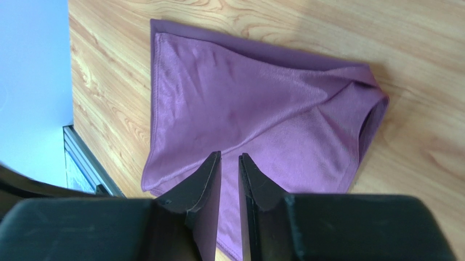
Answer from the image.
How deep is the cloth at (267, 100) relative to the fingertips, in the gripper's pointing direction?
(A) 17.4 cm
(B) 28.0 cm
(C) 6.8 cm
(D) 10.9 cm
(C)
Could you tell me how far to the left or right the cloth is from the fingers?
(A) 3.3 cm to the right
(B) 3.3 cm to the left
(A)
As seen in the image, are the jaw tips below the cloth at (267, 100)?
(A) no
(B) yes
(B)
